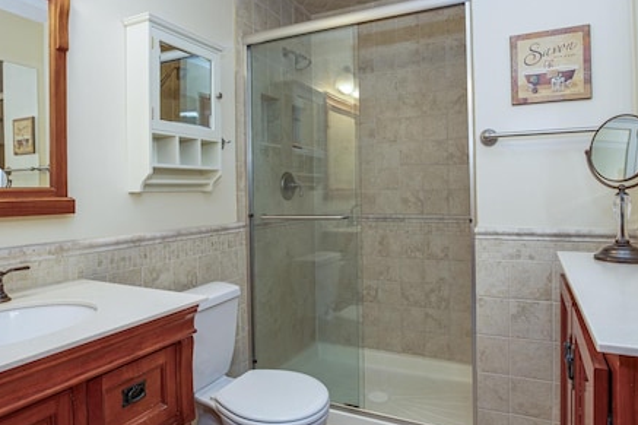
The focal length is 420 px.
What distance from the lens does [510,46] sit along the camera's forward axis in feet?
5.65

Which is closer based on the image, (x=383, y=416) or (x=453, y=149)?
(x=383, y=416)

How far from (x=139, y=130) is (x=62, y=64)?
1.11ft

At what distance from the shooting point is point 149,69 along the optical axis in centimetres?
164

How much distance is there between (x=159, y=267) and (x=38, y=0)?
1.06m

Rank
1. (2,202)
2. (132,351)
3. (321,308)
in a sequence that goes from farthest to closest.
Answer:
(321,308) → (2,202) → (132,351)

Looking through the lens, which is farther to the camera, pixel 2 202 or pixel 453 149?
pixel 453 149

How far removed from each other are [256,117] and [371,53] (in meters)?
1.01

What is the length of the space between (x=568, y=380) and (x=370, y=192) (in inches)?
73.0

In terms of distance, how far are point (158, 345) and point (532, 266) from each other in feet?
4.76

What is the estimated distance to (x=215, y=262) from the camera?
2.13 meters

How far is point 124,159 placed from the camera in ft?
5.52

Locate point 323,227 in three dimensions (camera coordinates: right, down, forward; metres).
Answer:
(0.03, 0.08, 2.53)

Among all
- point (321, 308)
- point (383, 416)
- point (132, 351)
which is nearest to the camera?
point (132, 351)

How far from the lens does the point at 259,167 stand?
2396mm

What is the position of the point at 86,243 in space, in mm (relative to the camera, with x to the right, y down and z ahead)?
(-835, 107, 1533)

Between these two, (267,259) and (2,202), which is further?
(267,259)

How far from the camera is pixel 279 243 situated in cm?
248

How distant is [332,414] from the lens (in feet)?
7.30

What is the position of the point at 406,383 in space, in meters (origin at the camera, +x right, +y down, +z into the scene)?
(0.55, 1.06, 2.65)

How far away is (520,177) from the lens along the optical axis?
5.71ft

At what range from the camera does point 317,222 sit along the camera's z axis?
8.28 ft

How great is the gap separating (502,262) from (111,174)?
5.35 ft
